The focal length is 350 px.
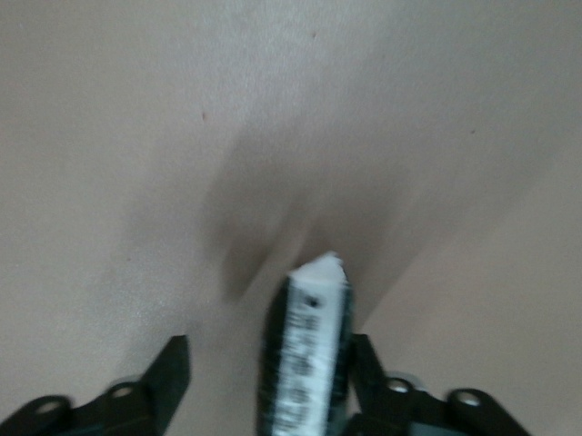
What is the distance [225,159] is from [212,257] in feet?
0.159

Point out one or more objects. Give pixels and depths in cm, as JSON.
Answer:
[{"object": "packet", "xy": [304, 364], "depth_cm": 13.2}]

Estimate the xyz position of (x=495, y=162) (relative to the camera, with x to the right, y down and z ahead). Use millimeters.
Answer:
(97, -28, 168)

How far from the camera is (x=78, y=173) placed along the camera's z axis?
15.9cm

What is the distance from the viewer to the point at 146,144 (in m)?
0.158

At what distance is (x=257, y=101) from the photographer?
15.6 centimetres

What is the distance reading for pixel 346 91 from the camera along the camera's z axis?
6.18 inches

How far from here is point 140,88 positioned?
15.2cm

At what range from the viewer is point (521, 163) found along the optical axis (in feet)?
0.554

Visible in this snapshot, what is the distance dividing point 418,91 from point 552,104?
6.5 centimetres

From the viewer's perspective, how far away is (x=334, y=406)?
0.138m

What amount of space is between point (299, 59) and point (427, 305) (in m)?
0.138

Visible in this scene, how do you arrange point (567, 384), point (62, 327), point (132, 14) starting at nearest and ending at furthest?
point (132, 14) < point (62, 327) < point (567, 384)

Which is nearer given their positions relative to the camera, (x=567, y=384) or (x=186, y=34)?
(x=186, y=34)

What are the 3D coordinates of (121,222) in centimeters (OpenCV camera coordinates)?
(-8.1, 0.2, 16.6)

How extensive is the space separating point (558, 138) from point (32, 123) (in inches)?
9.55

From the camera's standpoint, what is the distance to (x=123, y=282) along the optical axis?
17.4 centimetres

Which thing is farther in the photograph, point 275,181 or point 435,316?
point 435,316
